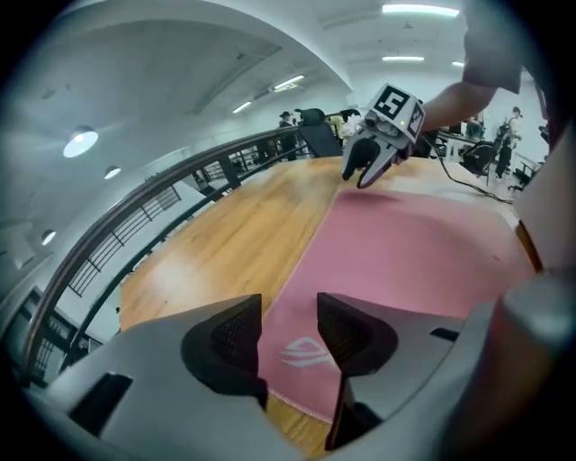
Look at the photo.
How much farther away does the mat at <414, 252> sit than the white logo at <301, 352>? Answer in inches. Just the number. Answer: 2
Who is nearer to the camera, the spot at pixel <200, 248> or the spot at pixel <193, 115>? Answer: spot at pixel <200, 248>
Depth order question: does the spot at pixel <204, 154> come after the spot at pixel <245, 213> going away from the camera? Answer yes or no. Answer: yes
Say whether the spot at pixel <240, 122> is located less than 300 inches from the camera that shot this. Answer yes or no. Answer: yes
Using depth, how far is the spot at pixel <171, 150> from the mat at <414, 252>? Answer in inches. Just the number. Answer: 261
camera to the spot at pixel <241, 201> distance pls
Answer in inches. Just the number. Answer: 18
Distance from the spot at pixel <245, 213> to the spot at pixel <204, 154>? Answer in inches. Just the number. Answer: 21
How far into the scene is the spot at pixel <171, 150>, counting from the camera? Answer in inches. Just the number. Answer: 149
